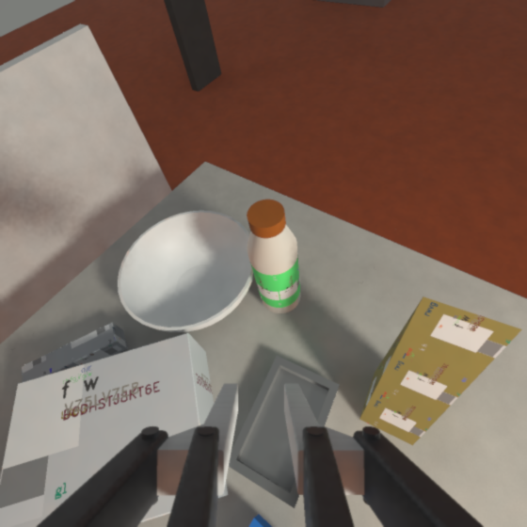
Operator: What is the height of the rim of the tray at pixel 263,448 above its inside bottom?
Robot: 11 mm
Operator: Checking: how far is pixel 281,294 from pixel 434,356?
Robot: 149 mm
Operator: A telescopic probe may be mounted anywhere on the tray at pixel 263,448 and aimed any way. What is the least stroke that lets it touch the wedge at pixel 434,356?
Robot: 26 mm
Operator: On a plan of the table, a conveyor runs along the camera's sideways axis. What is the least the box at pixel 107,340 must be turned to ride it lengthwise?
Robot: 27 deg
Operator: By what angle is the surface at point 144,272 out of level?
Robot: 57 deg
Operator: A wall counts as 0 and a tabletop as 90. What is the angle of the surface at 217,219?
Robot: 15 deg
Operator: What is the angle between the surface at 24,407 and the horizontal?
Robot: 0 deg
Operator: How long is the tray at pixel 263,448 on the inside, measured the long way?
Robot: 86 mm
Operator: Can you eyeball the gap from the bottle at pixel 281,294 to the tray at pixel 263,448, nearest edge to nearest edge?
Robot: 52 mm
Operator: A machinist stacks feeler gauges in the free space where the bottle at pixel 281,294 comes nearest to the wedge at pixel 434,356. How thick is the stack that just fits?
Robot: 103 mm
